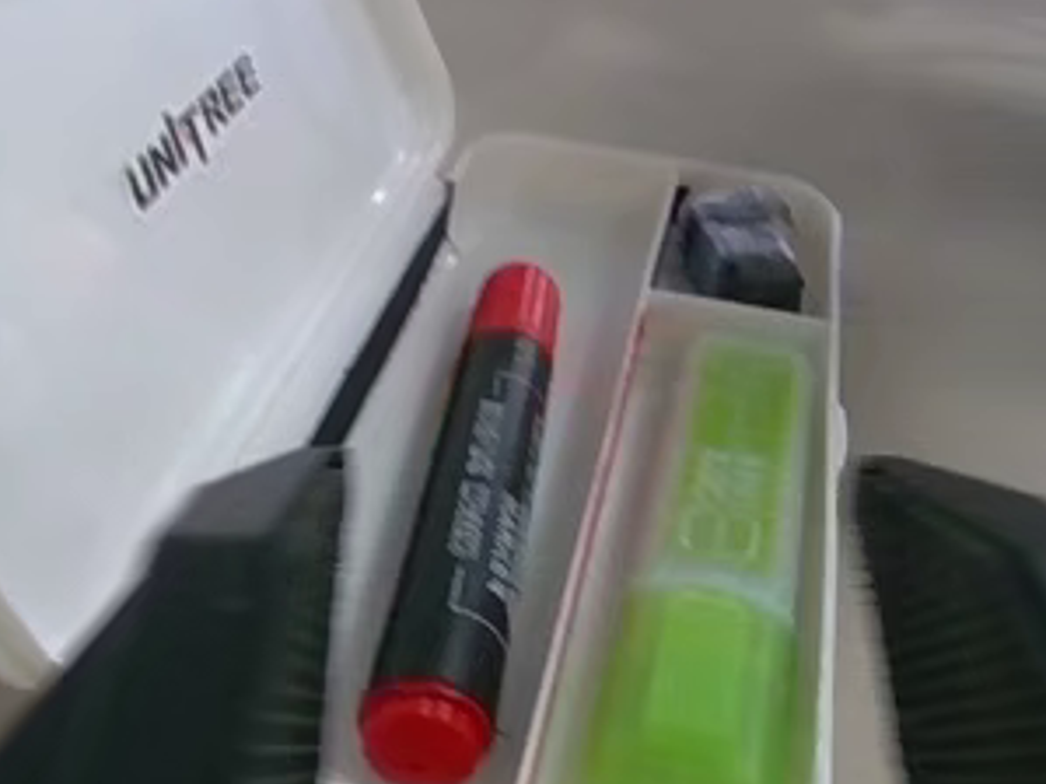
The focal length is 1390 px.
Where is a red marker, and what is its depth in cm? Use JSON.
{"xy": [428, 705], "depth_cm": 17.7}
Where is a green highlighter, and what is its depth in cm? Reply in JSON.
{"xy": [687, 761], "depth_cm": 17.6}
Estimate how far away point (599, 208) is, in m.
0.32
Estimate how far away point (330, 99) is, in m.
0.28
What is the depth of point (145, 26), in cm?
22.1
